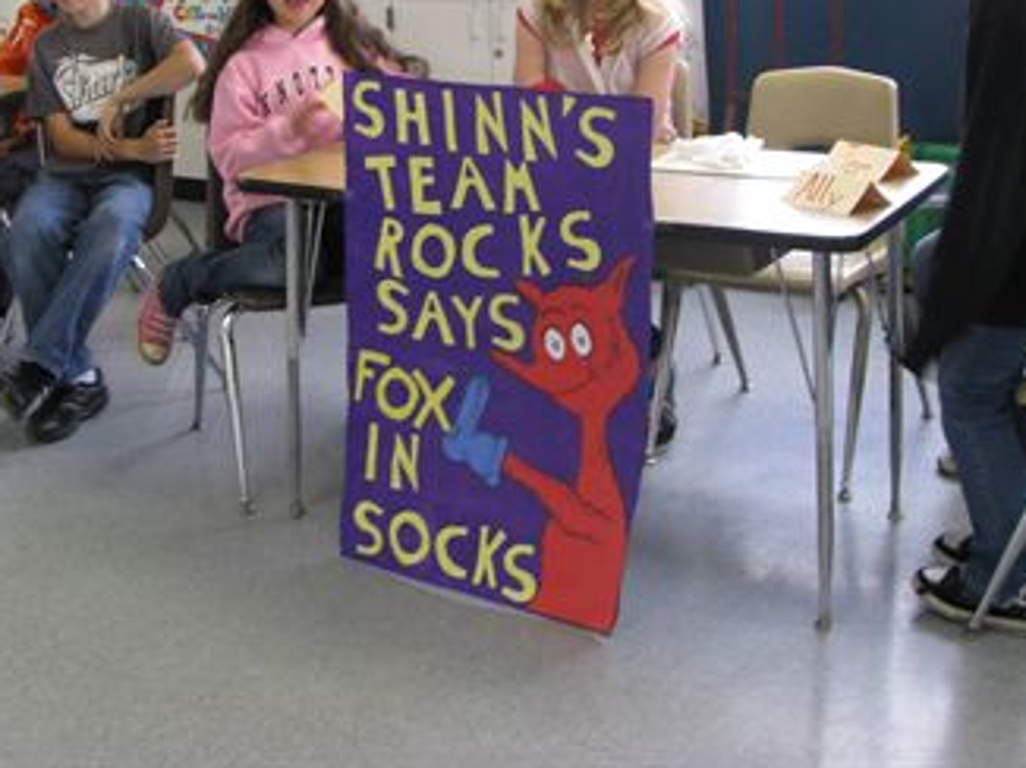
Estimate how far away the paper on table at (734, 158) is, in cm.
291.2
